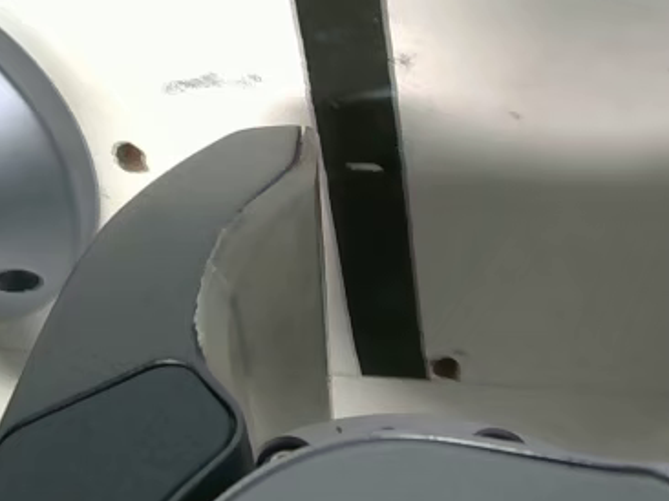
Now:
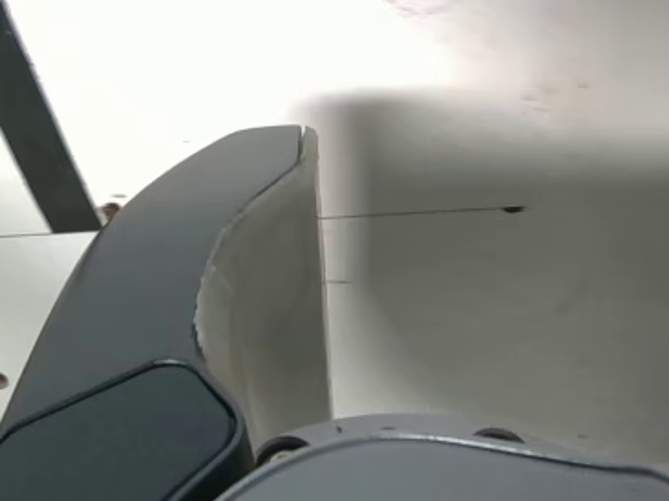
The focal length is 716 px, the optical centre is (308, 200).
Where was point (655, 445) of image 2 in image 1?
out of view
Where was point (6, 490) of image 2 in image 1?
on the gripper
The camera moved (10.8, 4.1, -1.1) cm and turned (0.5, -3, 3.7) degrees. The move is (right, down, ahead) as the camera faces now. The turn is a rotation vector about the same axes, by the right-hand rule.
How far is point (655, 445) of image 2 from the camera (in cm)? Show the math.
Same point in image 1: out of view, so can't triangulate
Depth ~ 20.0 cm
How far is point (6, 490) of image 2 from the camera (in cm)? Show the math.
Same point in image 1: it moves with the camera, so can't triangulate
Depth ~ 6.6 cm
